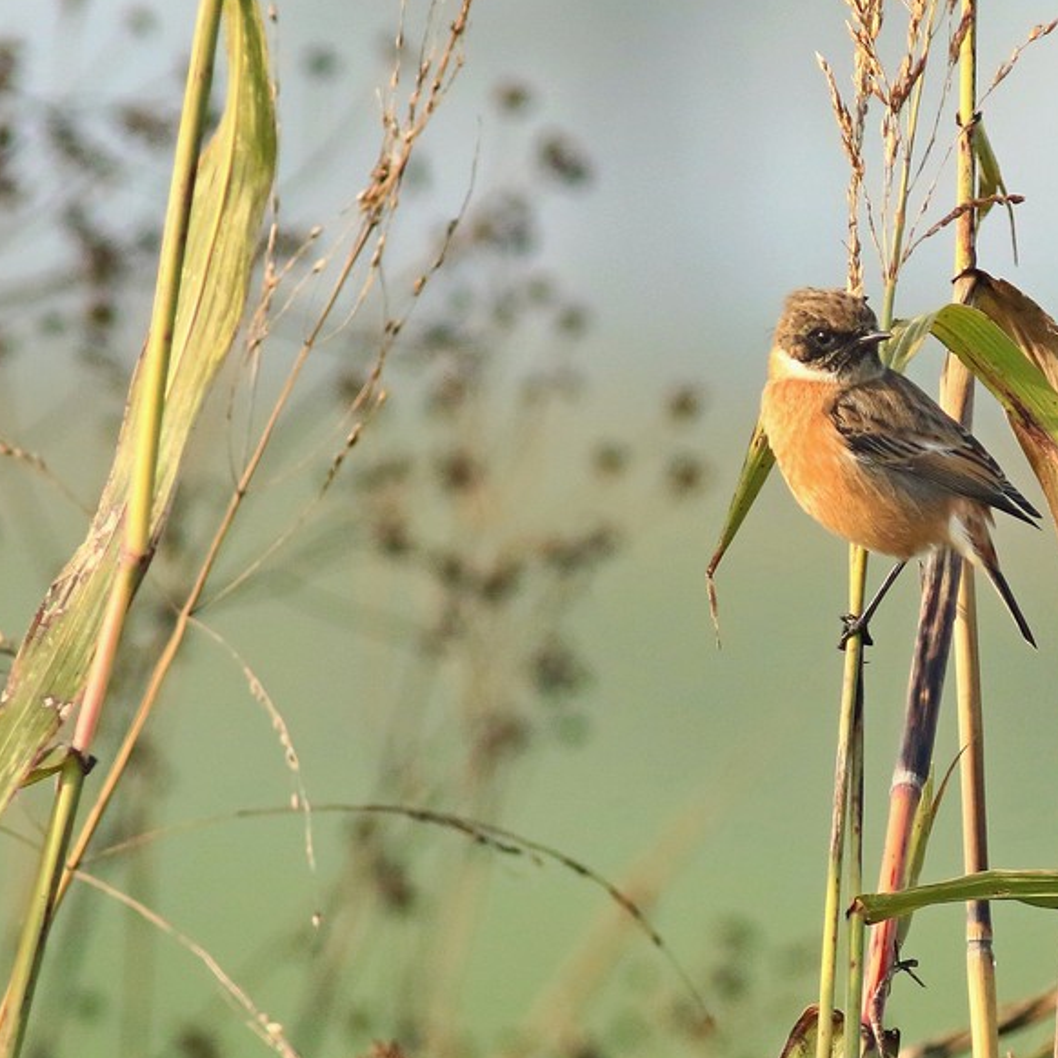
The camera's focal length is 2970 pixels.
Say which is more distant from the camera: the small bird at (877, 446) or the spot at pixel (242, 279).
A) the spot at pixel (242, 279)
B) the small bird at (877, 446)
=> B) the small bird at (877, 446)
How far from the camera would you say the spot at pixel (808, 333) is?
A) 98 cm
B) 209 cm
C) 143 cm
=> A) 98 cm
